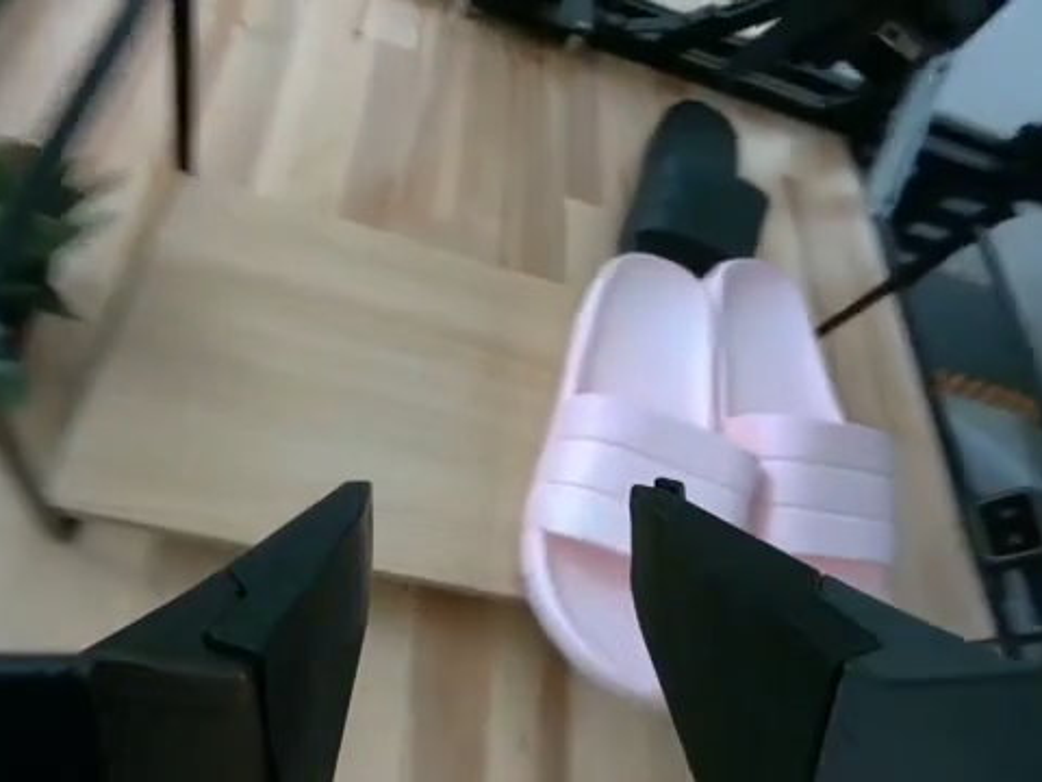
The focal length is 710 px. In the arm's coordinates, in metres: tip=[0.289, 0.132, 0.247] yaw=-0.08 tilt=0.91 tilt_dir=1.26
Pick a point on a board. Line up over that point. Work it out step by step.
Board: pixel (291, 413)
Spot straight below the gripper: (319, 710)
Error right in the picture: about -0.030 m
Error up in the picture: about 0.130 m
Picture right, in the arm's axes = (cos(yaw), sin(yaw)) = (cos(-0.08), sin(-0.08)) = (0.997, -0.080)
Picture up, in the arm's axes = (-sin(yaw), cos(yaw)) = (0.080, 0.997)
Move = error right * picture right + error up * picture up = -0.030 * (0.997, -0.080) + 0.130 * (0.080, 0.997) = (-0.020, 0.132) m
New position = tip + move = (0.289, 0.132) + (-0.020, 0.132) = (0.269, 0.264) m
Length of the move = sqrt((-0.020)^2 + 0.132^2) = 0.134 m
Lined up before the move (within 0.02 m)? 0.134 >= 0.02, so no
